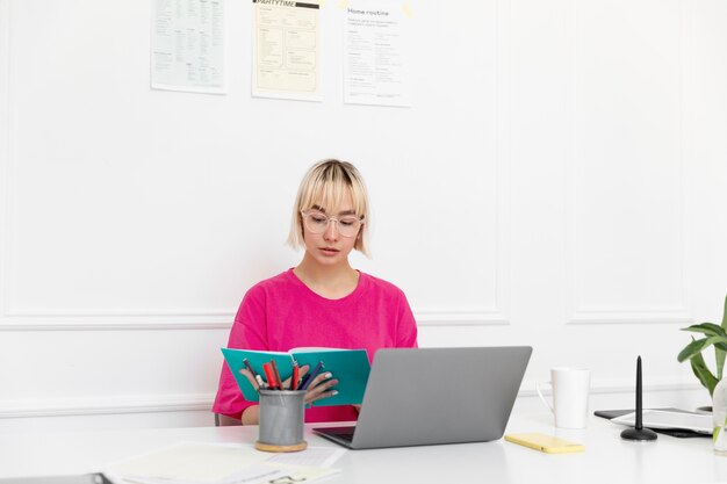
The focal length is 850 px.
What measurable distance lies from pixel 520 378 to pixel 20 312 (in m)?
1.52

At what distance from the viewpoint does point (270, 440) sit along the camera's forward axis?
1.57m

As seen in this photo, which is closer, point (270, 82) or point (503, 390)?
point (503, 390)

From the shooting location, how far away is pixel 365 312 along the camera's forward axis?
2.37m

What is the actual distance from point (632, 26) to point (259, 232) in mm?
1653

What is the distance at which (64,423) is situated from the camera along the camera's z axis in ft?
8.28

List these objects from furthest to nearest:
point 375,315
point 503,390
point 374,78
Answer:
point 374,78 → point 375,315 → point 503,390

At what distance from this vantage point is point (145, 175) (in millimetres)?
2621

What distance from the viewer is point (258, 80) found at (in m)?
2.74

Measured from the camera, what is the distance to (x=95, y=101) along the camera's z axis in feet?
8.44

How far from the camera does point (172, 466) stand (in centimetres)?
142

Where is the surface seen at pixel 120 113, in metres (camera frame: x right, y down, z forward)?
(-0.74, -0.39, 2.60)

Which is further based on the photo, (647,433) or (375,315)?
(375,315)

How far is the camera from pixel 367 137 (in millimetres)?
2873

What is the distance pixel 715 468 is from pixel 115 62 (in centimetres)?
199

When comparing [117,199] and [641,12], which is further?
[641,12]

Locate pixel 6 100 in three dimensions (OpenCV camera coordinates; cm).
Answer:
(-104, -41, 247)

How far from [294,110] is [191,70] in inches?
13.8

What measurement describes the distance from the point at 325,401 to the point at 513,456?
413 millimetres

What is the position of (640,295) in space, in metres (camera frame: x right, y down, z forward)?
(1.05, 0.20, 3.22)

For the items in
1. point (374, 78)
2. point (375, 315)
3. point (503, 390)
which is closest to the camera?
point (503, 390)

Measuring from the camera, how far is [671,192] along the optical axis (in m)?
3.28

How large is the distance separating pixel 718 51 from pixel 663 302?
1.01 m
